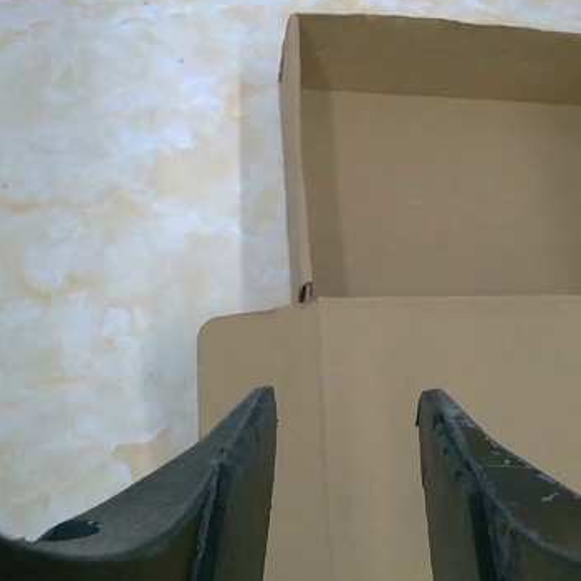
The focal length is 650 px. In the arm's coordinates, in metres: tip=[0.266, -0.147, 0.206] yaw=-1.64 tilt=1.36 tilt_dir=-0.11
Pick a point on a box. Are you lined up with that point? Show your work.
Box: pixel (465, 158)
Where the gripper would land if lowered straight down: (302, 524)
Error right in the picture: about 0.104 m
Error up in the picture: about 0.251 m
Picture right, in the arm's axes = (cos(yaw), sin(yaw)) = (cos(-1.64), sin(-1.64)) = (-0.069, -0.998)
Picture up, in the arm's axes = (-sin(yaw), cos(yaw)) = (0.998, -0.069)
Move = error right * picture right + error up * picture up = 0.104 * (-0.069, -0.998) + 0.251 * (0.998, -0.069) = (0.243, -0.121) m
Target = tip + move = (0.266, -0.147) + (0.243, -0.121) = (0.509, -0.268) m
Length of the move = sqrt(0.243^2 + (-0.121)^2) = 0.271 m
Lined up (within 0.02 m)? 0.271 >= 0.02, so no
